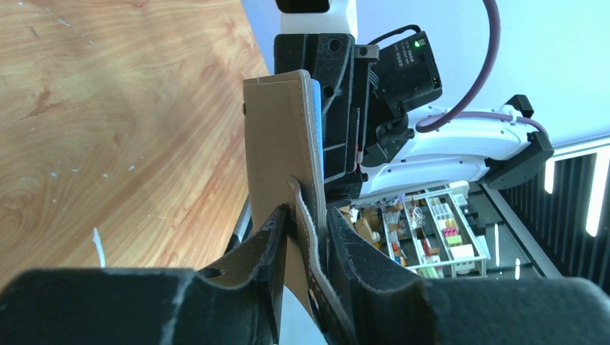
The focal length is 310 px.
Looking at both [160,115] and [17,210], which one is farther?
[160,115]

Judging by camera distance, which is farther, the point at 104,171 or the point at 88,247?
the point at 104,171

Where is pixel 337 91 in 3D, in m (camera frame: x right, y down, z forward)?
(0.019, -0.058, 0.215)

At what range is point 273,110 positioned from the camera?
0.141 meters

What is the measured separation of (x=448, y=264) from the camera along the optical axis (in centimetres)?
424.0

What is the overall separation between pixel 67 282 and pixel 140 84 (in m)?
0.291

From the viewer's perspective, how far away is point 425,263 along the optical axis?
432.9cm

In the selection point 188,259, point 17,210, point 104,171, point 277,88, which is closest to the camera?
point 277,88

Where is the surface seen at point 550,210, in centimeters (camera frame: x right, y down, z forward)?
(297.6, 43.8, 381.5)

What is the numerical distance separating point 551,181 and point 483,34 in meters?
3.992

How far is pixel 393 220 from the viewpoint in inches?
201.69

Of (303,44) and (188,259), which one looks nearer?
(303,44)

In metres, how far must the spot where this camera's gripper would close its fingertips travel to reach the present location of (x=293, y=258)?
0.024

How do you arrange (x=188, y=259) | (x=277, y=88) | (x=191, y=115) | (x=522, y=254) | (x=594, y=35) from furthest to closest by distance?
(x=522, y=254)
(x=594, y=35)
(x=191, y=115)
(x=188, y=259)
(x=277, y=88)

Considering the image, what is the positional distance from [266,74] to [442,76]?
1.297 feet

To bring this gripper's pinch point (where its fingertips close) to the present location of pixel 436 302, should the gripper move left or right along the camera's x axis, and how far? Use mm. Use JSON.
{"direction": "right", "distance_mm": 16}

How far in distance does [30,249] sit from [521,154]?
51.0cm

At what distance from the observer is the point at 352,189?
1.522 ft

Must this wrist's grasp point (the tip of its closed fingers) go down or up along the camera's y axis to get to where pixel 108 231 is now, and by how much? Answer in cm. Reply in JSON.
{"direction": "down", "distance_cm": 2.1}

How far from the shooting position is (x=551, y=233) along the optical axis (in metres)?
3.879

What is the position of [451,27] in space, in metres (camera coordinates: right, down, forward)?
(0.294, -0.310, 0.644)

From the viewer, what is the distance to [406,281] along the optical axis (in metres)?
0.070

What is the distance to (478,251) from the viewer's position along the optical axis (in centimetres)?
427.8

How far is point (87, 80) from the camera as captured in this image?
0.733 feet

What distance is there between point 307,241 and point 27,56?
0.690ft

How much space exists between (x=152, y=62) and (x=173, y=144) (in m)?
0.084

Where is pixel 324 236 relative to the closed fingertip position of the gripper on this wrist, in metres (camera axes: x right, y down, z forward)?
(0.007, 0.006, -0.028)
